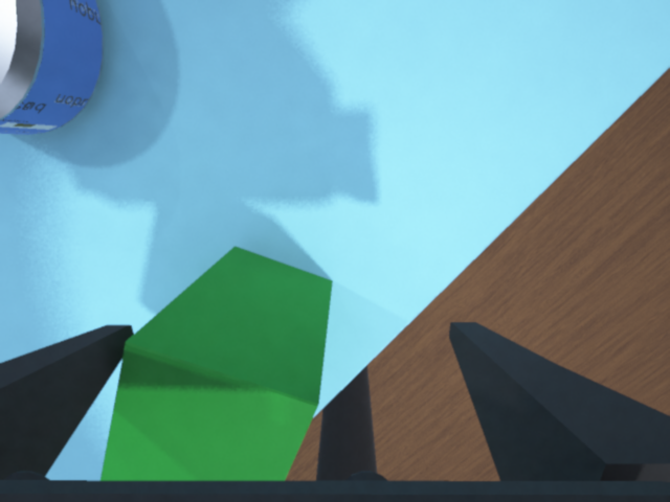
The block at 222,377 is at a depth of 7.9cm.
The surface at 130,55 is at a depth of 13.0cm.
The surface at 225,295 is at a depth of 11.2cm.
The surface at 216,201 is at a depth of 14.7cm.
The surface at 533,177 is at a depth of 13.9cm.
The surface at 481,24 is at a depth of 12.2cm.
